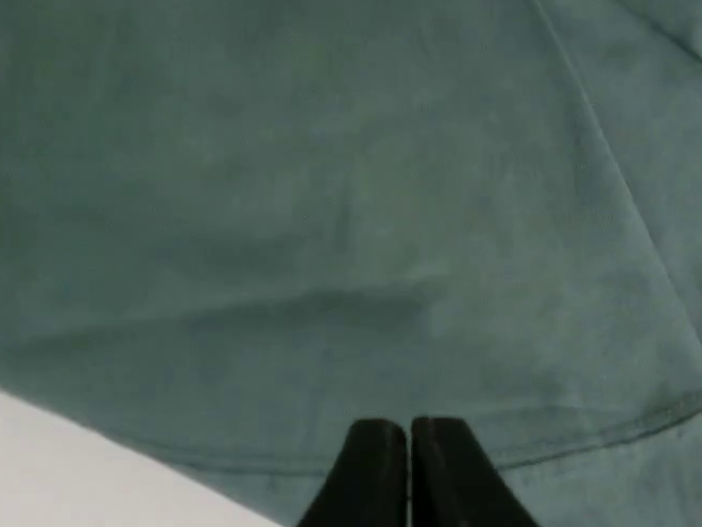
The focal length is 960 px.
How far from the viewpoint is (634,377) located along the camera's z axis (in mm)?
261

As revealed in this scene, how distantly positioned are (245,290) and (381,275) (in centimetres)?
3.3

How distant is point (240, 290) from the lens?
22.1 centimetres

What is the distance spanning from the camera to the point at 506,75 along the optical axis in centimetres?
23.7

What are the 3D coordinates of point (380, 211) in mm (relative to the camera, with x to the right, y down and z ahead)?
(7, -12, 231)

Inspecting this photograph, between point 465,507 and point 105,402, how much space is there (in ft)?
0.446

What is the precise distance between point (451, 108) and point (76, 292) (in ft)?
0.321

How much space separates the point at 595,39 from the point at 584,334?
77mm

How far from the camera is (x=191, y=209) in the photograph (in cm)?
21.6

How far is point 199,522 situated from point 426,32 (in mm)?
125

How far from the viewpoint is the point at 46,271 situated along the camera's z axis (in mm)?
208

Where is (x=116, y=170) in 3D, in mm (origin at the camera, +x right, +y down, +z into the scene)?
(-51, -20, 211)

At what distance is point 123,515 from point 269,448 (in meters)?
0.034

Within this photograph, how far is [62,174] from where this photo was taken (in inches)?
8.22

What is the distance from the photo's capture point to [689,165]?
0.857ft

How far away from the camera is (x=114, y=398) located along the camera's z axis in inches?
8.33

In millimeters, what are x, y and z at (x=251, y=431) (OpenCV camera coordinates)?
(-23, 38, 220)

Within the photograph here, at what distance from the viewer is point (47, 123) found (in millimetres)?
208
